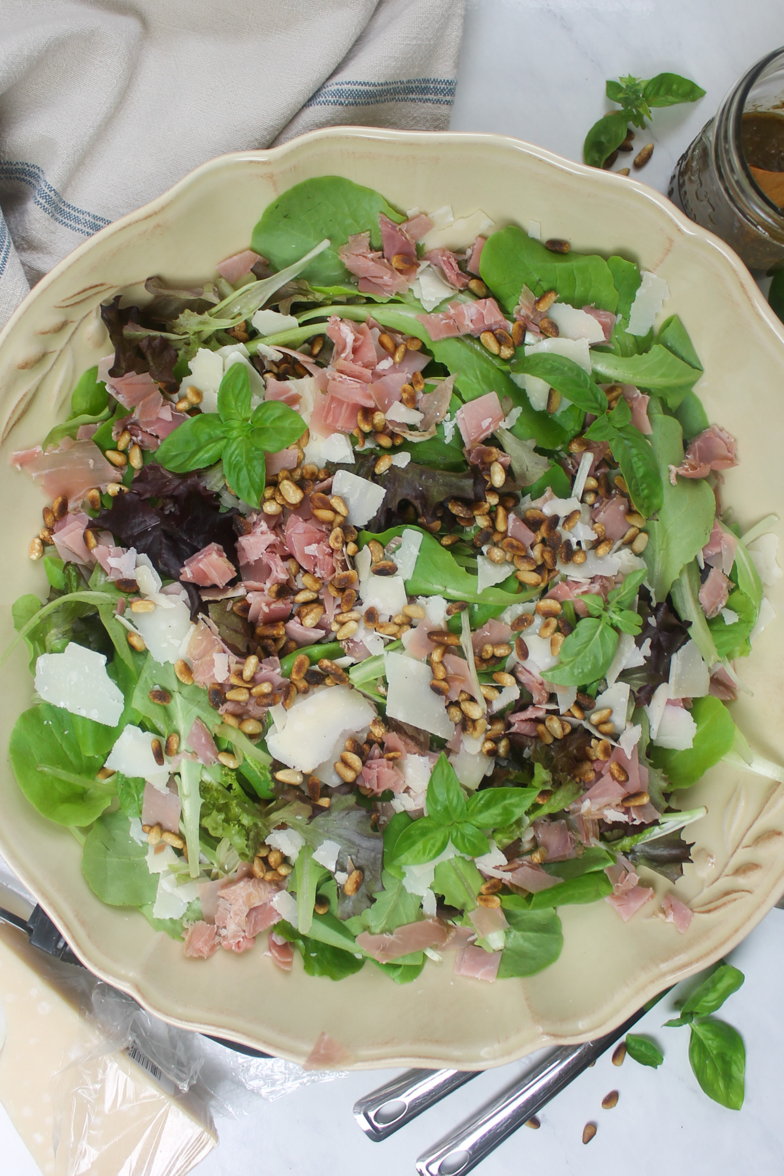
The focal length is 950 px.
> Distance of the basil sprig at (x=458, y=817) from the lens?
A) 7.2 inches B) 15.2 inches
B
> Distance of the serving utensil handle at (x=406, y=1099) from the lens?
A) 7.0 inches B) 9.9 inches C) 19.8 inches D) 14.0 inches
C
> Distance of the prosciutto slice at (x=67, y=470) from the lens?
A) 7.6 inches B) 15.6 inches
B
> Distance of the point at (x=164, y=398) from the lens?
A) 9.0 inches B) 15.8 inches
B
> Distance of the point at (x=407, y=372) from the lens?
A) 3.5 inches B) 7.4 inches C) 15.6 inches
C
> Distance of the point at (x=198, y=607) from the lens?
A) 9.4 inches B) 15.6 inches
B
